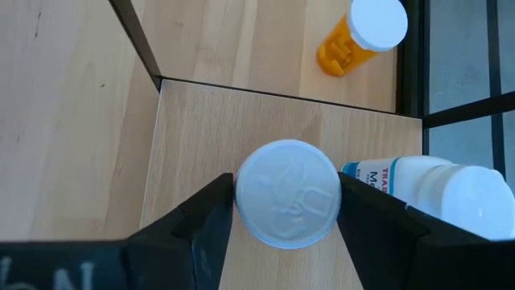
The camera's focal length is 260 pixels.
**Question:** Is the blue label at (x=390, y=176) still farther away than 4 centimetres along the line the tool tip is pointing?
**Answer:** No.

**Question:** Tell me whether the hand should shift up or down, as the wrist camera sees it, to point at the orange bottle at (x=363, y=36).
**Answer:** Up.

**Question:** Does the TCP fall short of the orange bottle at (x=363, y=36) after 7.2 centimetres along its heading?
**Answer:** Yes.

